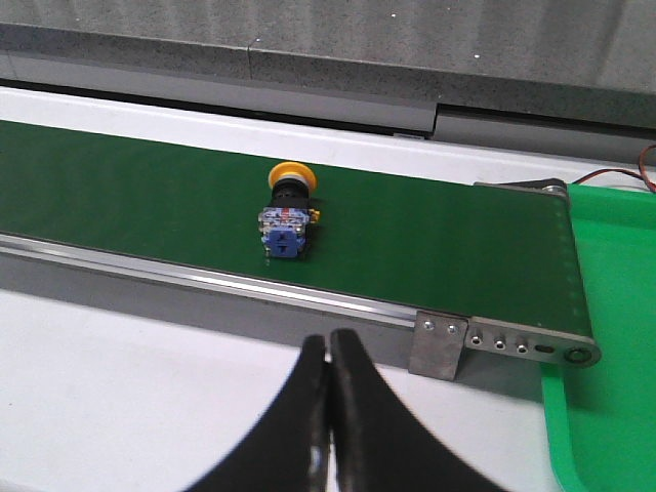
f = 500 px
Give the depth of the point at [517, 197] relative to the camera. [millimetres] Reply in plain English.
The point at [517, 197] sits 422 millimetres from the camera.
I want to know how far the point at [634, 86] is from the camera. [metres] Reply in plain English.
The camera sees the point at [634, 86] at a depth of 0.52 metres.
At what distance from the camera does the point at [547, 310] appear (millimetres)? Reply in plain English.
From where the picture was taken, the point at [547, 310] is about 329 millimetres away.
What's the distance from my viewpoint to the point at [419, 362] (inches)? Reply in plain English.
The point at [419, 362] appears at a camera distance of 14 inches.
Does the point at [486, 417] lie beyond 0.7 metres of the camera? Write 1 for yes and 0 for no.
0
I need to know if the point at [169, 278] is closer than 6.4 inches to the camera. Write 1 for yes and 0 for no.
0
